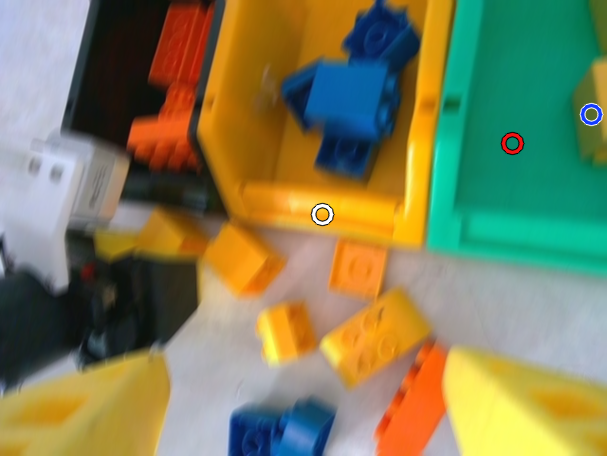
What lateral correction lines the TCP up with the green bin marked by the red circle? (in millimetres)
The TCP must translate sideways to align with the green bin marked by the red circle, by 120 millimeters right.

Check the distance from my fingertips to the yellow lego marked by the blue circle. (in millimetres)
The yellow lego marked by the blue circle sits 190 millimeters from the gripper's fingertips.

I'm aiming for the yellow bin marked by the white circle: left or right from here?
The yellow bin marked by the white circle is positioned to the gripper's right.

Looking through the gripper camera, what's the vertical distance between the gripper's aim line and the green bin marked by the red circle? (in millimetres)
In the gripper frame, the vertical correction needed to align with the green bin marked by the red circle is 23 millimeters up.

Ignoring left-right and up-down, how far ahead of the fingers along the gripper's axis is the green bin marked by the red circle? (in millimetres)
The axial distance from the jaws to the green bin marked by the red circle is 144 millimeters.

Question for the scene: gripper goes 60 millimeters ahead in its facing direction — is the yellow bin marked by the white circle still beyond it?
yes

